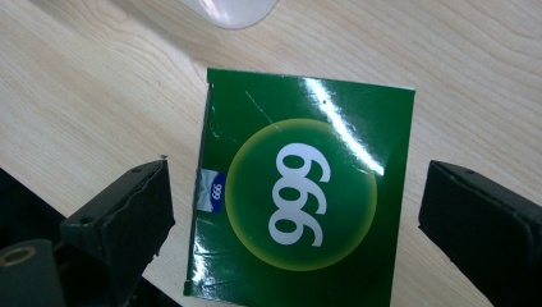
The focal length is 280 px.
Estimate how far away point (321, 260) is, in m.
0.098
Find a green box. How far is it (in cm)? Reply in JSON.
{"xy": [298, 195], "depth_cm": 9.8}
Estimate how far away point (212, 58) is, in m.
0.180
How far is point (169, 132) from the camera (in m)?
0.181
